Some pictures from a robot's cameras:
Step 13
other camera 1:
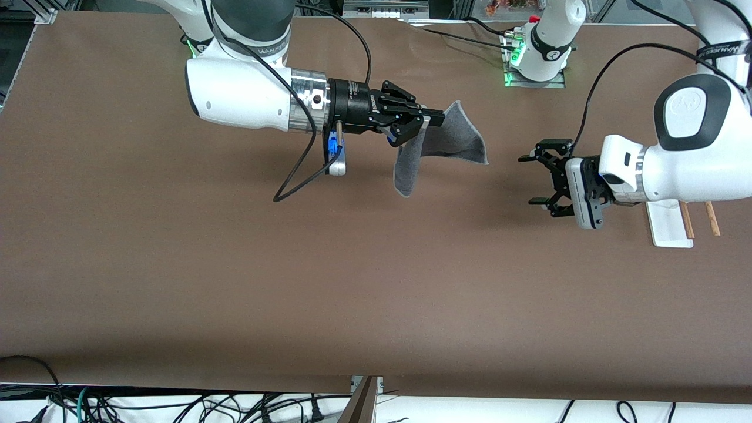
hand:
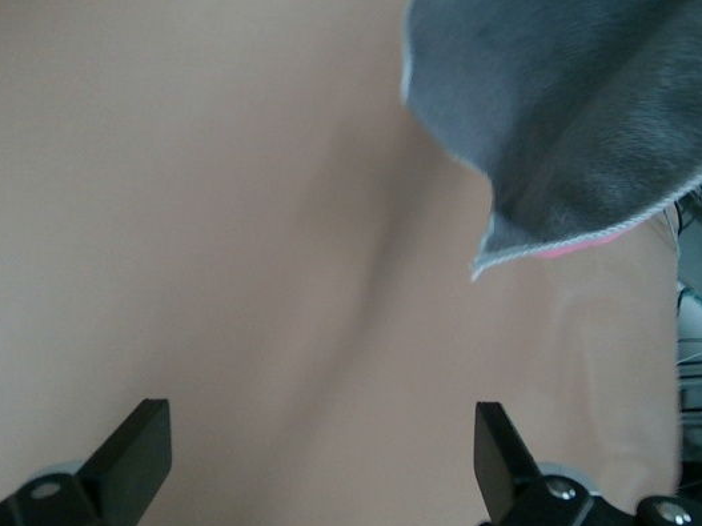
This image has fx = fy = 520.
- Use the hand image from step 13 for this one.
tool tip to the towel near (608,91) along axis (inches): 5
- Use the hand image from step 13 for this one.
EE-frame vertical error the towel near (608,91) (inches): up by 5
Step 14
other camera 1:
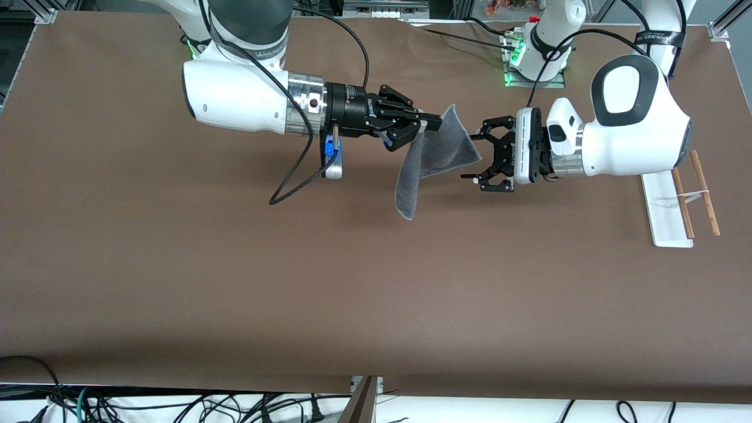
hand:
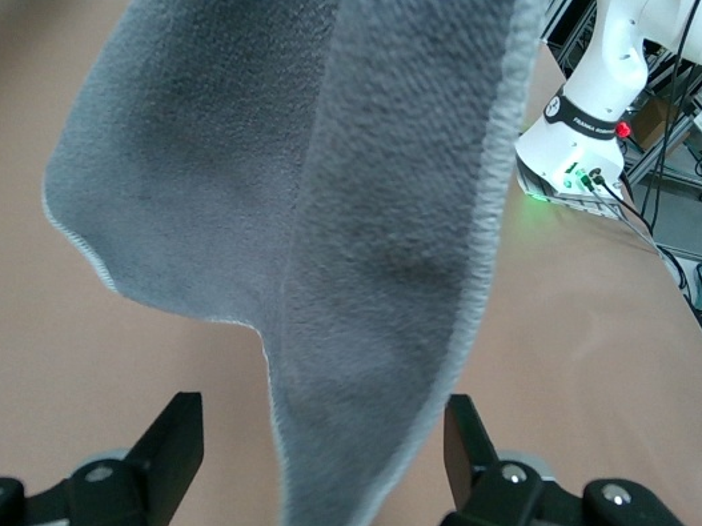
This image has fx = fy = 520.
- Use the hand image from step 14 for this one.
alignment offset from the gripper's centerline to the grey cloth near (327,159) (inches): right by 0, up by 3
